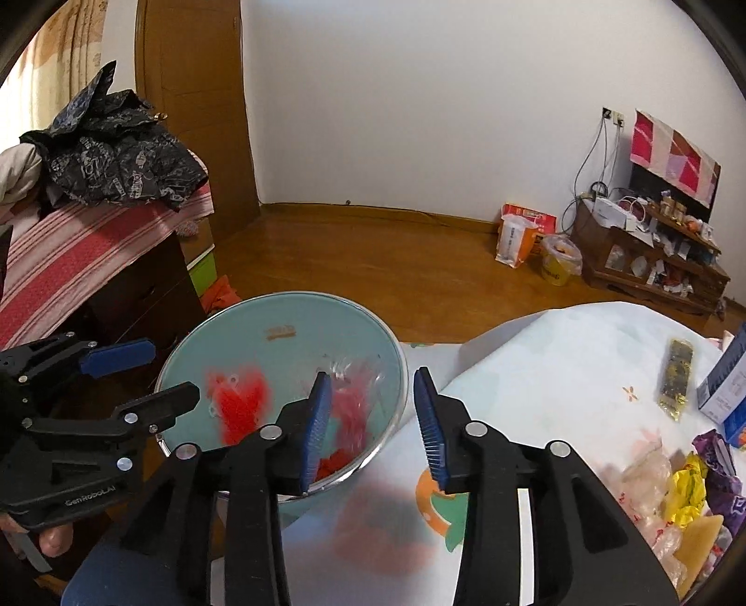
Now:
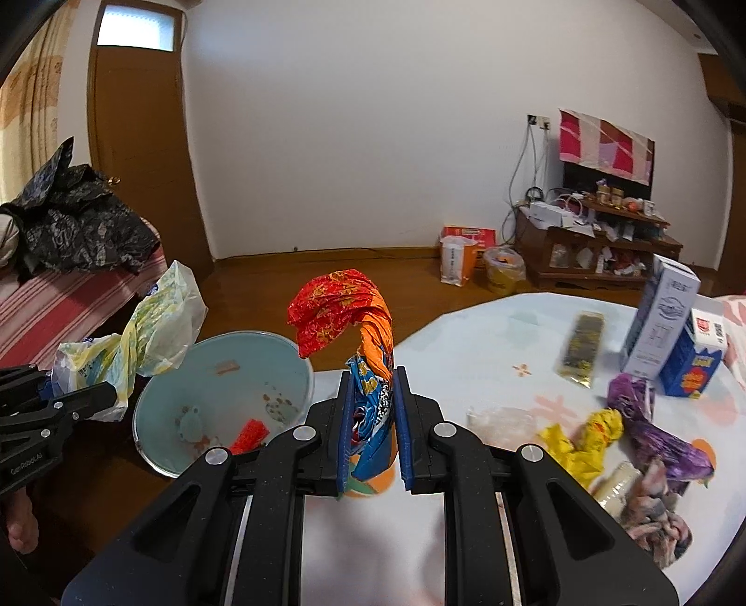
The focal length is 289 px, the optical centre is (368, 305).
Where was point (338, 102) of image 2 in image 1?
[409, 59]
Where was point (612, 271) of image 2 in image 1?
[661, 286]
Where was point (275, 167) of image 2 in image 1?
[336, 116]
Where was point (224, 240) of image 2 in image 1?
[274, 185]
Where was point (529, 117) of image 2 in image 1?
[604, 110]
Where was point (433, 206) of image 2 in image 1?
[497, 180]
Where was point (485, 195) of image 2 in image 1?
[551, 179]
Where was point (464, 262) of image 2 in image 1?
[522, 244]
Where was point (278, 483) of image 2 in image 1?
on the gripper
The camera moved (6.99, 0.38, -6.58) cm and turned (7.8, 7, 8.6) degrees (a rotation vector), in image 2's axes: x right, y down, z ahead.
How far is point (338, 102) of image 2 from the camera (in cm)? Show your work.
Same point in image 1: (409, 59)
Lens distortion: too large to triangulate
Estimated depth ≈ 151.0 cm
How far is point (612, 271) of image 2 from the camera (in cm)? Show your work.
Same point in image 1: (661, 286)
Lens distortion: too large to triangulate
Estimated depth ≈ 140.3 cm
